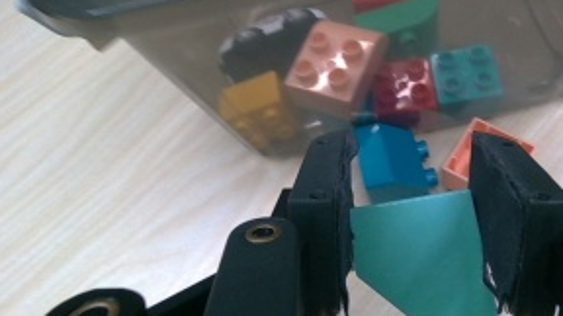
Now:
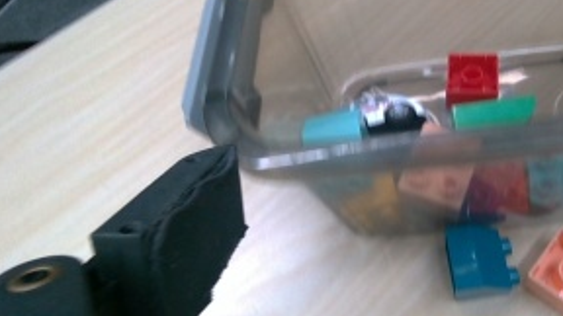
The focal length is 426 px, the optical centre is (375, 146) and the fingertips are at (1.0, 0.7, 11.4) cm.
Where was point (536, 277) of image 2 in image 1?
[455, 171]
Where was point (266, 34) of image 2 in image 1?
out of view
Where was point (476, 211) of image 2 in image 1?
[383, 113]
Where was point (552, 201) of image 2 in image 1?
[461, 99]
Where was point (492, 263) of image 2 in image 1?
[404, 161]
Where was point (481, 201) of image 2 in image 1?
[385, 100]
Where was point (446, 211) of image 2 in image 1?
[342, 108]
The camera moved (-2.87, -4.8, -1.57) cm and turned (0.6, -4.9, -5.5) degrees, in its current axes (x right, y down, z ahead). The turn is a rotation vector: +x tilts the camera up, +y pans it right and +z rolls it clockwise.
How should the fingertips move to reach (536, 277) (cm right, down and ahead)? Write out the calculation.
In image 1: (455, 171)
Lens distortion: small
Corrected for the turn = (455, 171) rotated by (-0.6, 4.9, 5.5) degrees = (490, 185)
Disparity in y = 185 - 277 = -92 px
Pixels from centre = 185 - 146 = 39 px
Depth = (focal length × move down - pixels from centre × move ahead) / disparity = (426 × (-4.8) - 39 × (-1.57)) / (-92) = (-2044.8 - (-61.23)) / (-92) = -1983.57 / (-92) = 21.6 cm
Right of the camera = (x - centre x) × depth / focal length = (536 - 375) × 21.6 / 426 = 8.2 cm
Down from the camera = (y - centre y) × depth / focal length = (277 - 146) × 21.6 / 426 = 6.6 cm
Offset = (right, down, depth) - fingertips = (8.2, 6.6, 21.6) - (1.0, 0.7, 11.4) = (7.2, 5.9, 10.2) cm
Is that point where the fingertips would close? no
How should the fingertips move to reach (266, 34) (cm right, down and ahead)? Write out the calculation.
In image 1: out of view, so can't triangulate
Depth ≈ 20.1 cm
Right of the camera = (x - centre x) × depth / focal length = (266 - 375) × 20.1 / 426 = -5.1 cm
Down from the camera = (y - centre y) × depth / focal length = (34 - 146) × 20.1 / 426 = -5.3 cm
Offset = (right, down, depth) - fingertips = (-5.1, -5.3, 20.1) - (1.0, 0.7, 11.4) = (-6.1, -6.0, 8.7) cm
Is that point where the fingertips would close? no
